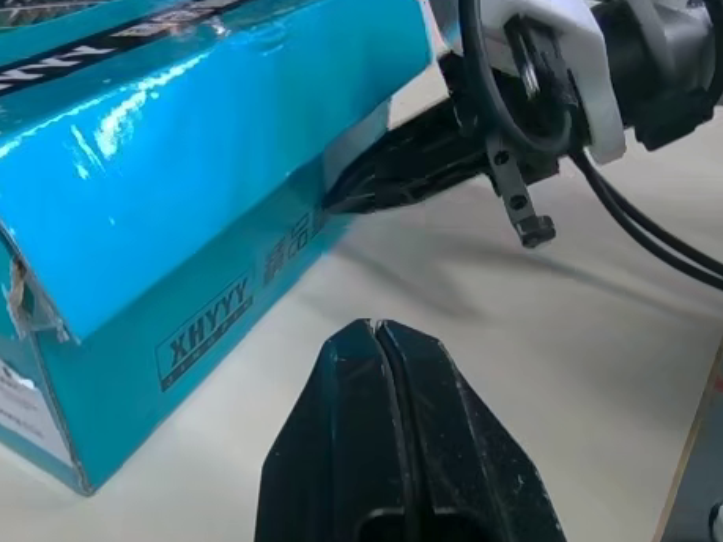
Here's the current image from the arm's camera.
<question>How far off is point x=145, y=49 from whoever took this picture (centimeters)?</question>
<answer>19.5 cm.</answer>
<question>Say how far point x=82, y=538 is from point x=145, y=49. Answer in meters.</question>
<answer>0.152 m.</answer>
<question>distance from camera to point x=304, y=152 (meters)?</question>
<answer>0.224 m.</answer>
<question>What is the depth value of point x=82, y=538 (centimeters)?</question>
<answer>17.4 cm.</answer>
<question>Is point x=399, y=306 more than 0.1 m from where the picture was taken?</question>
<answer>Yes.</answer>
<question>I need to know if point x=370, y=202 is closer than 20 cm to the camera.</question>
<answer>No.</answer>
